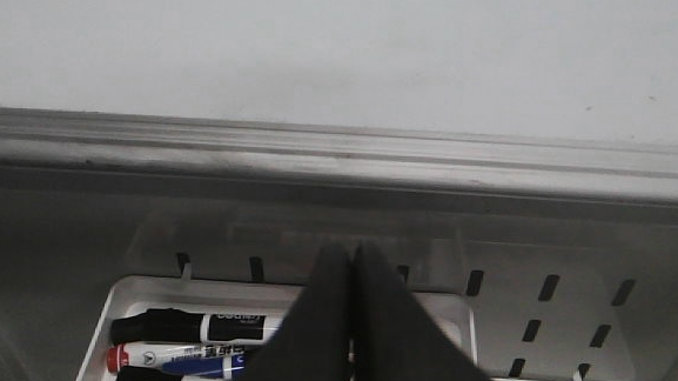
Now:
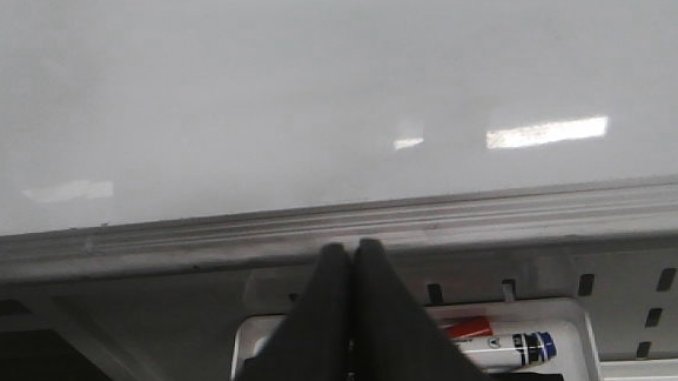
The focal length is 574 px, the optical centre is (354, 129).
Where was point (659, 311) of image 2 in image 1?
[538, 323]
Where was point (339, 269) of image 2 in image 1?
on the gripper
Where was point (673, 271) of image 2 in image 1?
[557, 278]
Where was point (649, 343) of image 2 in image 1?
[523, 361]
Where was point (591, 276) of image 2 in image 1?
[481, 274]
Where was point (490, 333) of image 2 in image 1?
hidden
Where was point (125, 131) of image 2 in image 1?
[42, 10]
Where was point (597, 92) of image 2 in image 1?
[518, 53]
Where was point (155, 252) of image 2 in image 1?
[47, 140]
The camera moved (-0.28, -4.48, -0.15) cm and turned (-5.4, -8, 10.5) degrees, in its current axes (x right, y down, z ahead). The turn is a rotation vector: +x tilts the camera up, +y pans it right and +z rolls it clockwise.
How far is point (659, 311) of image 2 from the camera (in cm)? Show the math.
Same point in image 1: (538, 323)
Lens distortion: small
With the camera's turn undone = (538, 323) rotated by (5.4, 8, -10.5) degrees = (654, 229)
Parallax in y = 229 - 311 = -82 px
Pixels from centre = 229 - 129 = 100 px
Depth = (focal length * move down - pixels from centre * move ahead) / parallax = (574 * (-4.48) - 100 * (-0.15)) / (-82) = (-2571.52 - (-15)) / (-82) = -2556.52 / (-82) = 31.2 cm
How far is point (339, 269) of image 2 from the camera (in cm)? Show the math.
Same point in image 1: it moves with the camera, so can't triangulate
Depth: about 9.9 cm
